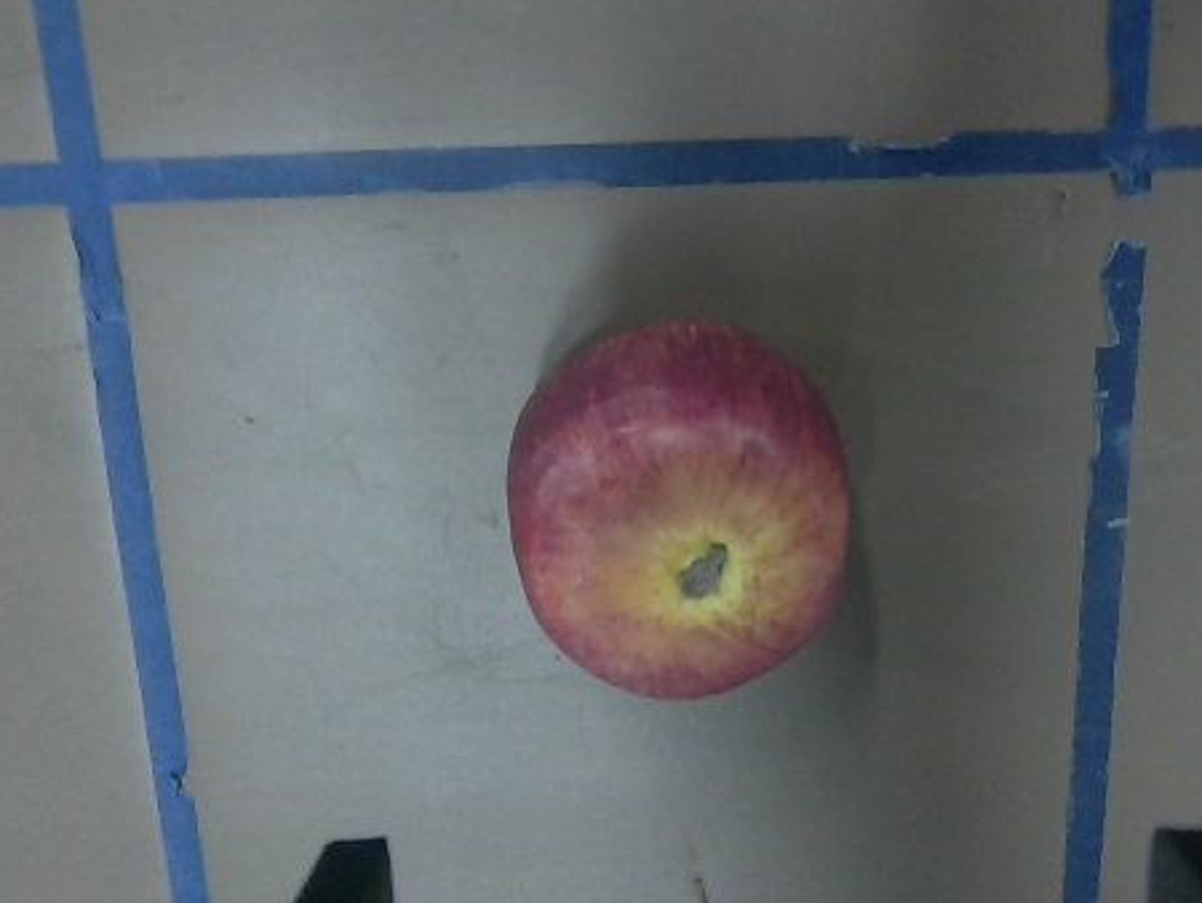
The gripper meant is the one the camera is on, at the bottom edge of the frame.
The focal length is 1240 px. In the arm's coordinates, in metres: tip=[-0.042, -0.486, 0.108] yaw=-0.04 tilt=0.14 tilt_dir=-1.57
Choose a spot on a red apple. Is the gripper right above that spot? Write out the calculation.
Red apple: pixel (674, 476)
Spot straight below the gripper: (729, 598)
Error right in the image ≈ -0.010 m
Error up in the image ≈ 0.027 m
Image right, in the arm's axes = (cos(yaw), sin(yaw)) = (cos(-0.04), sin(-0.04)) = (0.999, -0.040)
Image up, in the arm's axes = (-sin(yaw), cos(yaw)) = (0.040, 0.999)
Move = error right * image right + error up * image up = -0.010 * (0.999, -0.040) + 0.027 * (0.040, 0.999) = (-0.009, 0.027) m
Goal = tip + move = (-0.042, -0.486) + (-0.009, 0.027) = (-0.051, -0.459) m
Distance to move = sqrt((-0.009)^2 + 0.027^2) = 0.028 m
Lined up (within 0.02 m)? 0.028 >= 0.02, so no
